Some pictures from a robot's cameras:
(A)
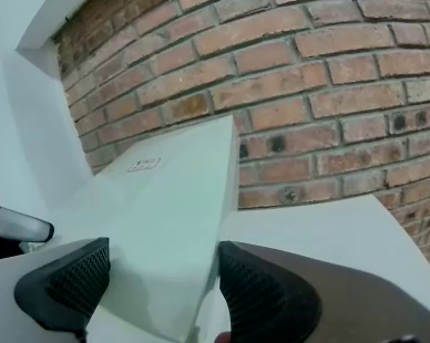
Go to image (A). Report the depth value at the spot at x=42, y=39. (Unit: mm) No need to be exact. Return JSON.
{"value_mm": 245}

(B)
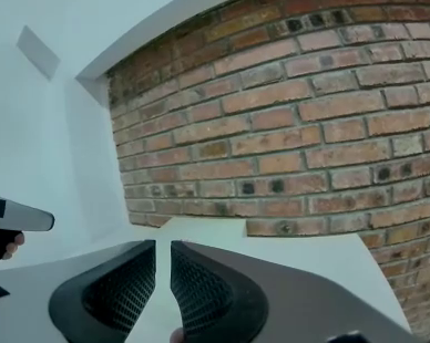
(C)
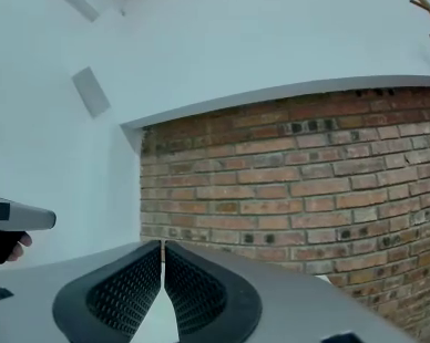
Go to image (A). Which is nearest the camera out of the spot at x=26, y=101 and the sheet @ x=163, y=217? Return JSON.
{"value": "sheet @ x=163, y=217"}

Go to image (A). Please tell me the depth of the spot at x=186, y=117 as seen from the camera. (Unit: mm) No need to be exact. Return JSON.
{"value_mm": 355}

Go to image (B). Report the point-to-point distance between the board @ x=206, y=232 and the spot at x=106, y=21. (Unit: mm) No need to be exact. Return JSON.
{"value_mm": 730}

